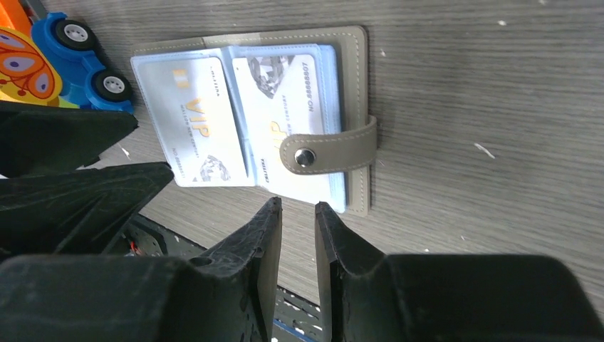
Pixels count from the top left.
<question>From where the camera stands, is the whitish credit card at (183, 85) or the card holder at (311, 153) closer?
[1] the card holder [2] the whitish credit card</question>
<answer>1</answer>
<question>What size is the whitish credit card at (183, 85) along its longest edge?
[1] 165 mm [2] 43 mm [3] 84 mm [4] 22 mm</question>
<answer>3</answer>
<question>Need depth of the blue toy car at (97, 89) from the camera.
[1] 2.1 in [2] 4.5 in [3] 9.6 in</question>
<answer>3</answer>
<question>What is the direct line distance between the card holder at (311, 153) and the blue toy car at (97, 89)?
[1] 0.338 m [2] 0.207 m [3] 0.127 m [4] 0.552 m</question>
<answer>2</answer>
